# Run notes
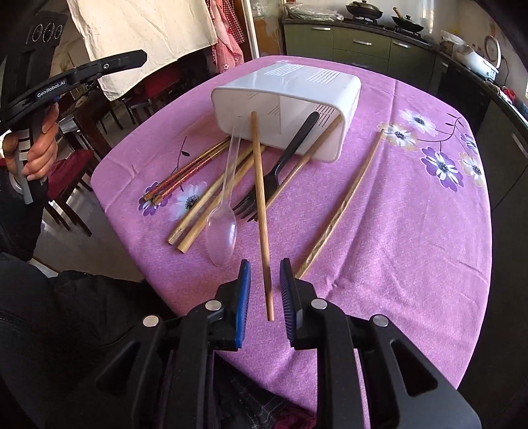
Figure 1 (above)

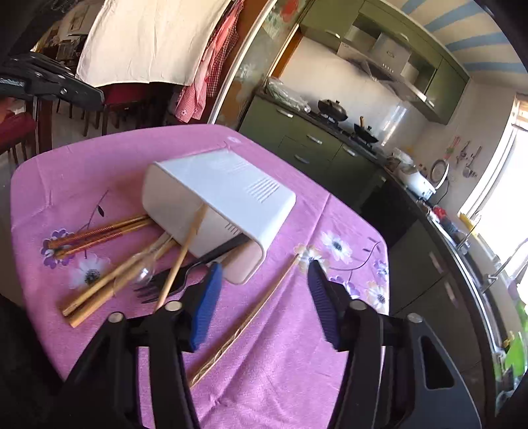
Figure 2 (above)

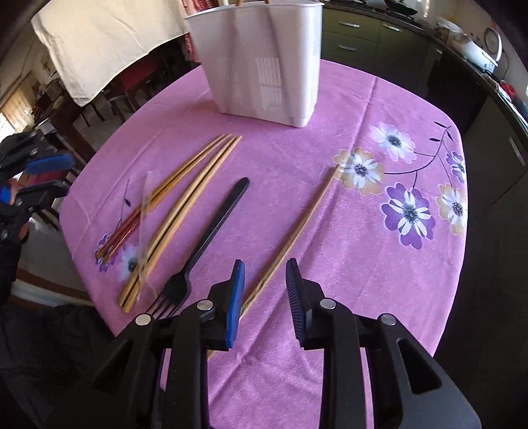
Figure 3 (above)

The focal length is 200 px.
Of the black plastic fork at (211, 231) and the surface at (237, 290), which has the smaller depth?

The surface at (237, 290).

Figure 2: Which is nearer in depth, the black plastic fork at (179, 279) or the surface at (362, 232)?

The black plastic fork at (179, 279).

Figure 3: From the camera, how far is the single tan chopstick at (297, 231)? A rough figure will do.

About 18 cm.

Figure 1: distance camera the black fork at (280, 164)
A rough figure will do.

About 19 cm.

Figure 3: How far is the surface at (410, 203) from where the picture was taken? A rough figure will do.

About 18 cm.

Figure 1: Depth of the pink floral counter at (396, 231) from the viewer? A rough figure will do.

About 15 cm.

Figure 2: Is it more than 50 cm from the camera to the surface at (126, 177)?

No.

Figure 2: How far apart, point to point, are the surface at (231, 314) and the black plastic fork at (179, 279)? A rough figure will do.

About 6 cm.

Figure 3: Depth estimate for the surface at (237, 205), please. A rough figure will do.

About 20 cm.

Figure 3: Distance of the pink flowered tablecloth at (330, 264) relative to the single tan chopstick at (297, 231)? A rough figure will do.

About 4 cm.

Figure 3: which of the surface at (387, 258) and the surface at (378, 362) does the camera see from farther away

The surface at (387, 258).

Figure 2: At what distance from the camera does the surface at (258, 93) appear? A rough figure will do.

About 150 cm.

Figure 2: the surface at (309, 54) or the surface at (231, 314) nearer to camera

The surface at (231, 314).

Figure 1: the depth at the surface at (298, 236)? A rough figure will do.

About 16 cm.

